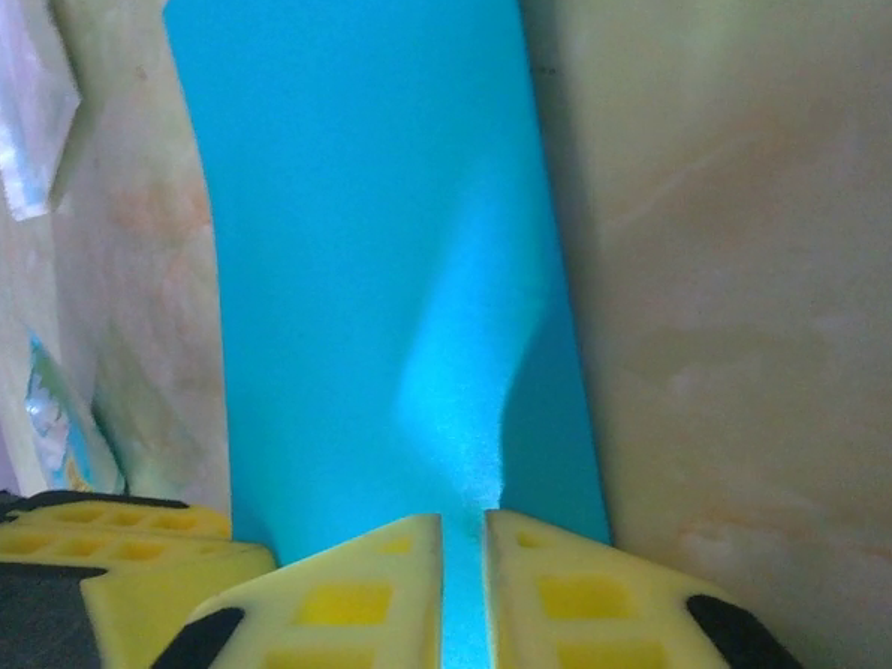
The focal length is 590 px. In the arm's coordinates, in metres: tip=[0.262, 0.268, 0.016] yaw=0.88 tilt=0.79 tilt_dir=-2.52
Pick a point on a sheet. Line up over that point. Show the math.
Sheet: pixel (376, 250)
Where the gripper would land: (479, 529)
Error right in the picture ~ -0.021 m
Error up in the picture ~ 0.044 m
Picture right, in the arm's axes = (cos(yaw), sin(yaw)) = (cos(0.88), sin(0.88)) = (0.637, 0.771)
Picture up, in the arm's axes = (-sin(yaw), cos(yaw)) = (-0.771, 0.637)
Move = error right * picture right + error up * picture up = -0.021 * (0.637, 0.771) + 0.044 * (-0.771, 0.637) = (-0.047, 0.012) m
New position = tip + move = (0.262, 0.268) + (-0.047, 0.012) = (0.215, 0.280) m
Length of the move = sqrt((-0.047)**2 + 0.012**2) = 0.049 m
Lined up before moving (within 0.02 m)? 0.049 >= 0.02, so no
